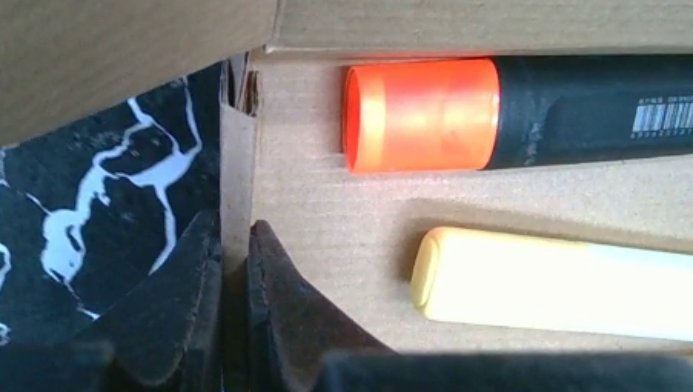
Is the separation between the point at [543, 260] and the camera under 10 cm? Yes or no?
No.
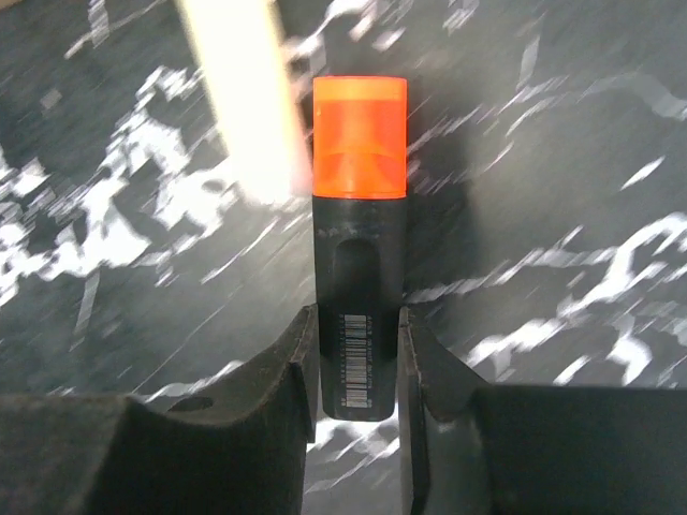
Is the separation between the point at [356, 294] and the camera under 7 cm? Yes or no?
No.
